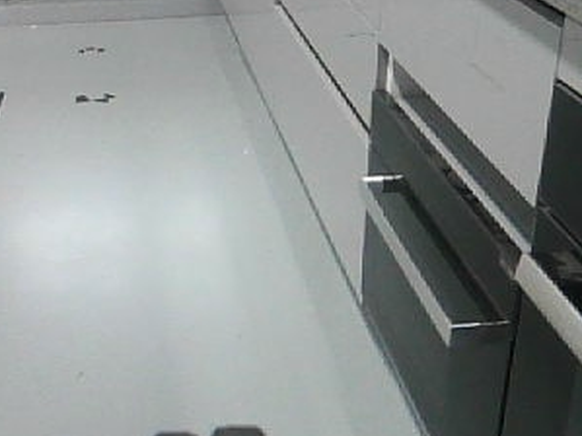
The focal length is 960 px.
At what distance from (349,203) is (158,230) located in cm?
55.8

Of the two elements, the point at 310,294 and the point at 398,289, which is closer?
the point at 398,289

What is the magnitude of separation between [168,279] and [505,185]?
109.9 cm

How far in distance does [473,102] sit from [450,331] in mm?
269

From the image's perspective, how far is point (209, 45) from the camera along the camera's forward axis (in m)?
3.57

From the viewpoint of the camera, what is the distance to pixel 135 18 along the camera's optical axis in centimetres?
391.7

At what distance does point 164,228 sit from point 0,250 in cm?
37.7

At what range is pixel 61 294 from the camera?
1943mm

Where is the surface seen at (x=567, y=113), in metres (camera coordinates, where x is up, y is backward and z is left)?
(0.091, -0.877, -0.240)

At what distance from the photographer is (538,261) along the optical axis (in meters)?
0.92

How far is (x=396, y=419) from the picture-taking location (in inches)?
63.33

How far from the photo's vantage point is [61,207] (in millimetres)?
2318

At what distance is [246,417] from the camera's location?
5.240ft

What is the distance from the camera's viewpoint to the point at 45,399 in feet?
5.31

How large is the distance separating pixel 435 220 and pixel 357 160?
45.4 centimetres

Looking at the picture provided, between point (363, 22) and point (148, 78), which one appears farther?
point (148, 78)

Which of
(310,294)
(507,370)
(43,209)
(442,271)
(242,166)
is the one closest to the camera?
(507,370)

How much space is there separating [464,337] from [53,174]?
1604mm

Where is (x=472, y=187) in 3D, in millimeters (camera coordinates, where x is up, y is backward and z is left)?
(34, -1151, -209)

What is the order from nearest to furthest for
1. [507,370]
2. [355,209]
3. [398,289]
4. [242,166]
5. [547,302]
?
[547,302] < [507,370] < [398,289] < [355,209] < [242,166]

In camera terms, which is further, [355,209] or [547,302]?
[355,209]

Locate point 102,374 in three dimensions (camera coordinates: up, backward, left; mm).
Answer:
(-282, -1693, 338)

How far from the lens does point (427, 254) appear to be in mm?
1316
